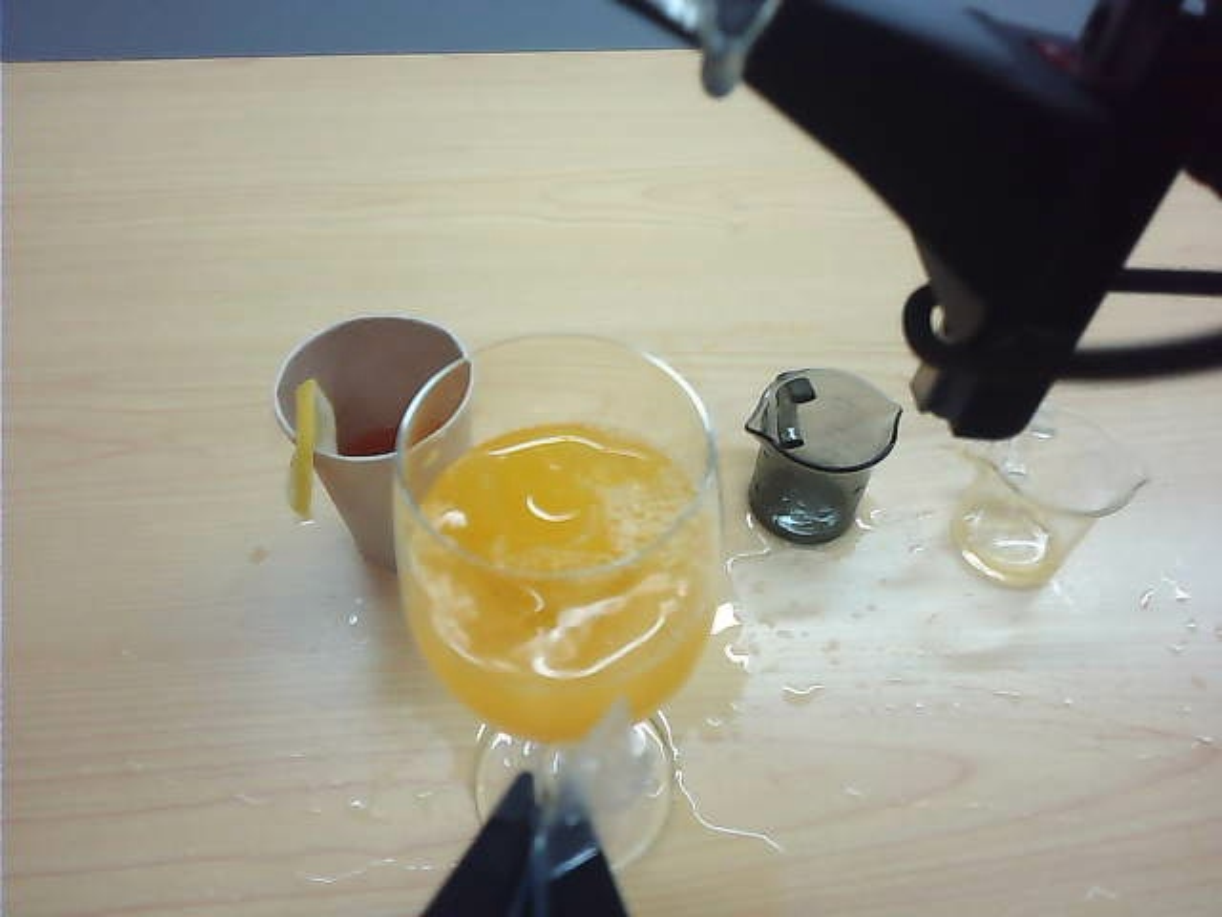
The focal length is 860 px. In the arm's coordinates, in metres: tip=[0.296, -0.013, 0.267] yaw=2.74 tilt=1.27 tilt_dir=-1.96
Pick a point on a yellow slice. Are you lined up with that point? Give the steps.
Yellow slice: at (316, 419)
Spot straight below the gripper: below the picture
Gap right in the picture ≈ -0.104 m
Gap up in the picture ≈ 0.179 m
Picture right, in the arm's axes = (cos(yaw), sin(yaw)) = (cos(2.74), sin(2.74)) = (-0.920, 0.391)
Picture up, in the arm's axes = (-sin(yaw), cos(yaw)) = (-0.391, -0.920)
Move = gap right · picture right + gap up · picture up = -0.104 · (-0.920, 0.391) + 0.179 · (-0.391, -0.920) = (0.026, -0.205) m
Goal = tip + move = (0.296, -0.013) + (0.026, -0.205) = (0.322, -0.218) m
Length of the move = √(0.026² + (-0.205)²) = 0.207 m
Lined up (within 0.02 m)? 0.207 ≥ 0.02, so no
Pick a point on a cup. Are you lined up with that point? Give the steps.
Cup: at (1062, 476)
Spot straight below the gripper: below the picture
Gap right in the picture ≈ 0.213 m
Gap up in the picture ≈ 0.255 m
Picture right, in the arm's axes = (cos(yaw), sin(yaw)) = (cos(2.74), sin(2.74)) = (-0.920, 0.391)
Picture up, in the arm's axes = (-sin(yaw), cos(yaw)) = (-0.391, -0.920)
Move = gap right · picture right + gap up · picture up = 0.213 · (-0.920, 0.391) + 0.255 · (-0.391, -0.920) = (-0.296, -0.151) m
Goal = tip + move = (0.296, -0.013) + (-0.296, -0.151) = (0.000, -0.164) m
Length of the move = √((-0.296)² + (-0.151)²) = 0.332 m
Lined up (within 0.02 m)? 0.332 ≥ 0.02, so no
